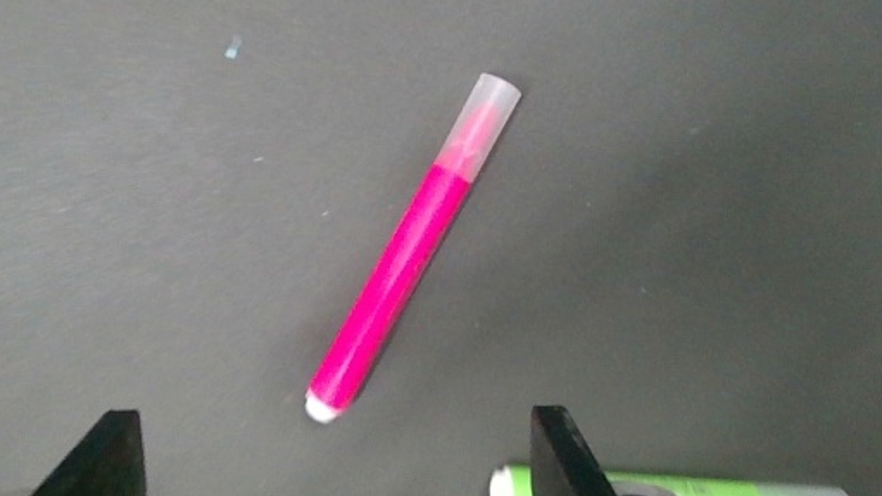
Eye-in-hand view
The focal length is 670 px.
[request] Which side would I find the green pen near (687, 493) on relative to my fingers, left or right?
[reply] Right, I think.
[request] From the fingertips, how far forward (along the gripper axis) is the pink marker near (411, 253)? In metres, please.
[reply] I'd say 0.071 meters.
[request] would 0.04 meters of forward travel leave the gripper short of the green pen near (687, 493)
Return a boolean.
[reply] True
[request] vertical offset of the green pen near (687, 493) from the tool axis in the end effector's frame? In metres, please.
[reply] It's 0.054 meters down in the gripper's frame.
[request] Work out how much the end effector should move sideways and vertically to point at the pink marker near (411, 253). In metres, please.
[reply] Go 0.021 meters right and 0.038 meters up.
